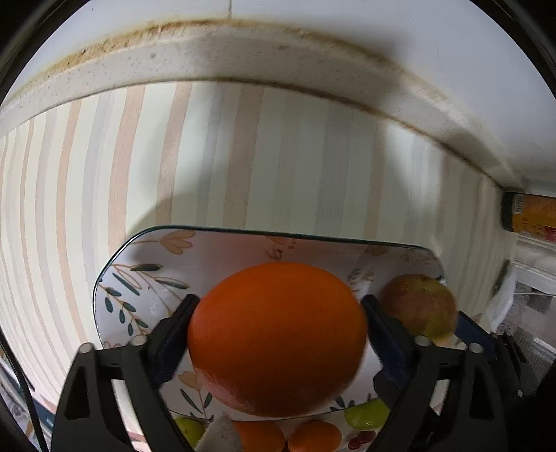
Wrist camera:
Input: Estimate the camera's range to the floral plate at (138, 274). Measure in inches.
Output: about 3.5 inches
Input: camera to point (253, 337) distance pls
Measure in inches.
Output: about 2.6 inches
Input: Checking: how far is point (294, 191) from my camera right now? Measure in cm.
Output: about 11.2 centimeters
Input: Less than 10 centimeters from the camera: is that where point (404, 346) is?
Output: yes
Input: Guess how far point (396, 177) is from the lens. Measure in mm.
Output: about 123 millimeters
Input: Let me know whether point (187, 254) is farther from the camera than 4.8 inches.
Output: no
